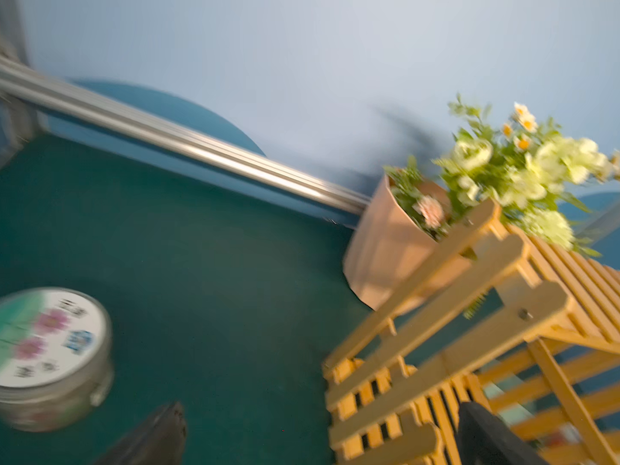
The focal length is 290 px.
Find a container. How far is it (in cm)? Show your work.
Location: (32, 348)
Opposite edges: (7, 296), (74, 421)
Size in the image = √((74 − 7)² + (421 − 296)²) = 142 px
True size ≈ 10.7 cm
Depth = focal length × true size / size in the image = 290 × 10.7 / 142 = 21.9 cm
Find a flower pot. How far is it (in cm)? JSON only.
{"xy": [389, 247], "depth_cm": 39.4}
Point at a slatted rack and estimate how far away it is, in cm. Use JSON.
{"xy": [572, 302], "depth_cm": 15.6}
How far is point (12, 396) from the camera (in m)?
0.18
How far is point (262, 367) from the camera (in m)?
0.35
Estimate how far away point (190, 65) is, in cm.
40.6
